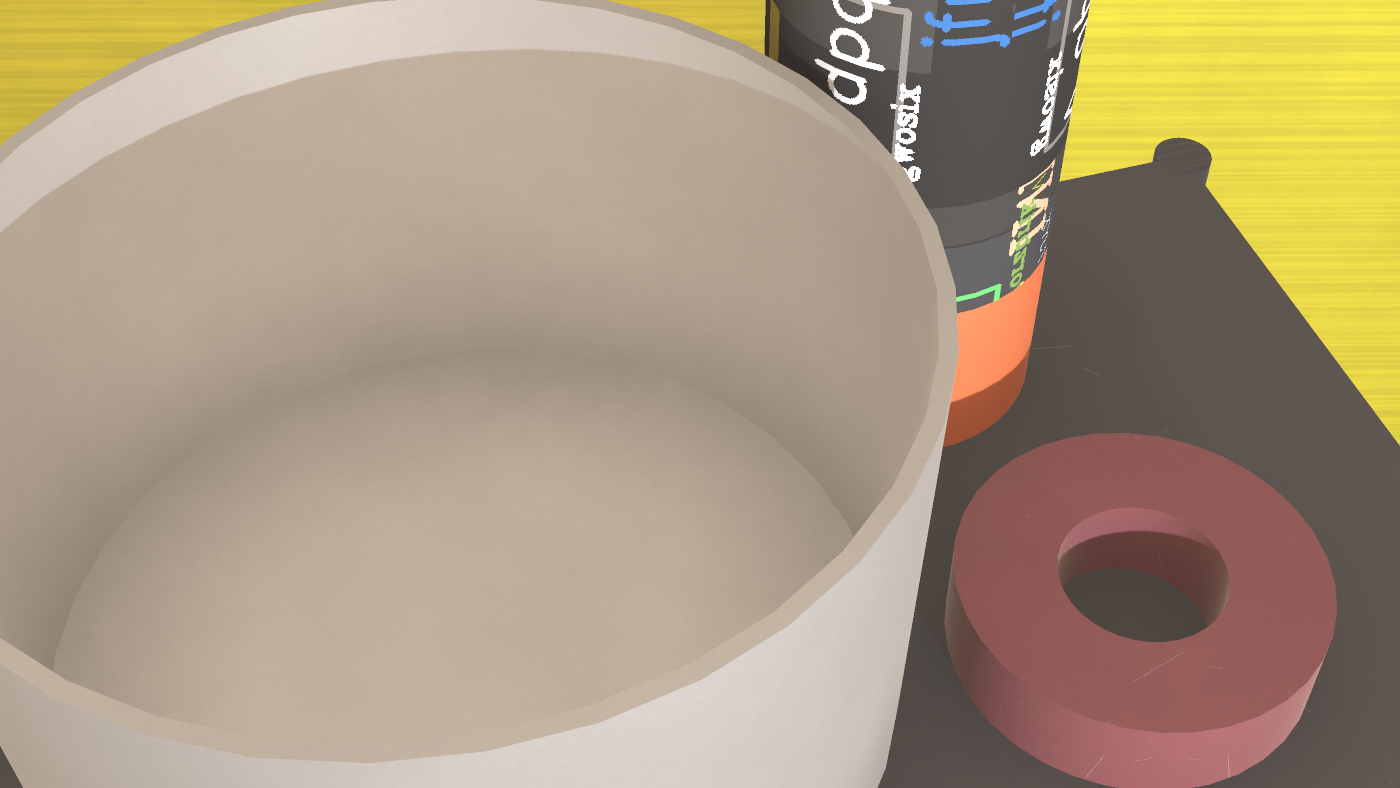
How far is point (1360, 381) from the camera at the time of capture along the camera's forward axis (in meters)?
0.919

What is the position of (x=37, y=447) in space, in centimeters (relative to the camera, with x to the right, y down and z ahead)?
(-12.2, 1.0, 35.2)

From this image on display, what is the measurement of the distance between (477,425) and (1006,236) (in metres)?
0.119

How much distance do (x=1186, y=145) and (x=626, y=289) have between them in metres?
0.160

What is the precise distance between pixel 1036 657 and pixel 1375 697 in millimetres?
70

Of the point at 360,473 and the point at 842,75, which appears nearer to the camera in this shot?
the point at 842,75

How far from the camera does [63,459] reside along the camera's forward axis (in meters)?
0.362

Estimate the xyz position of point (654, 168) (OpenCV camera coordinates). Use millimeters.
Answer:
(-9, -44, 375)

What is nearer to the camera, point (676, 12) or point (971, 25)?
point (971, 25)

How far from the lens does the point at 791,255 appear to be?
36.4 centimetres

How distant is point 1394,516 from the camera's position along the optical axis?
1.287ft

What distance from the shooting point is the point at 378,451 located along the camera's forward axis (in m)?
0.401

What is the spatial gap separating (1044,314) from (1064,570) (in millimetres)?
79

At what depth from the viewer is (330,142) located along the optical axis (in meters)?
0.375

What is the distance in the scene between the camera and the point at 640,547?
0.382 meters

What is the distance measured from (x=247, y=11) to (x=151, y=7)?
0.038m

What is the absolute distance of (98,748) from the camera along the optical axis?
25.5 cm

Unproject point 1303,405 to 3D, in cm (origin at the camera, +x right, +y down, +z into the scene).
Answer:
(13.1, 0.2, 41.4)

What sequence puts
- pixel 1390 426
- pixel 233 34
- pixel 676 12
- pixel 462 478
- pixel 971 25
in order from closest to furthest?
pixel 971 25 → pixel 233 34 → pixel 462 478 → pixel 676 12 → pixel 1390 426

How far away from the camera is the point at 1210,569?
36.7 centimetres

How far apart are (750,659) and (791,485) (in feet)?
0.456

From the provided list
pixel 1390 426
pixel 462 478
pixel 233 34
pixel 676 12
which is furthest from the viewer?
pixel 1390 426

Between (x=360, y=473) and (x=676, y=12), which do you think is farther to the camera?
(x=676, y=12)
